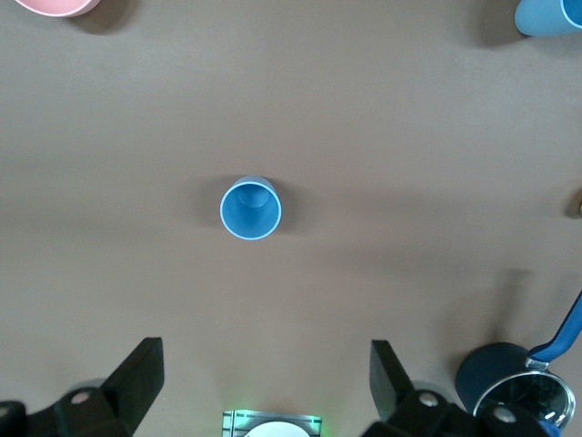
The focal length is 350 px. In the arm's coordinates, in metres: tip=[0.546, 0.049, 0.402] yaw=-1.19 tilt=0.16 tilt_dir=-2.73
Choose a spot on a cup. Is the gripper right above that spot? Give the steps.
Cup: at (251, 209)
Going straight down, the gripper lands at: (282, 186)
Gap right in the picture: about -0.048 m
Gap up in the picture: about -0.034 m
Picture right, in the arm's axes = (cos(yaw), sin(yaw)) = (cos(-1.19), sin(-1.19)) = (0.372, -0.928)
Picture up, in the arm's axes = (-sin(yaw), cos(yaw)) = (0.928, 0.372)
Move = gap right * picture right + gap up * picture up = -0.048 * (0.372, -0.928) + (-0.034) * (0.928, 0.372) = (-0.049, 0.032) m
Target = tip + move = (0.546, 0.049) + (-0.049, 0.032) = (0.497, 0.081) m
Distance to move = sqrt((-0.049)^2 + 0.032^2) = 0.059 m
Lined up (within 0.02 m)? 0.059 >= 0.02, so no
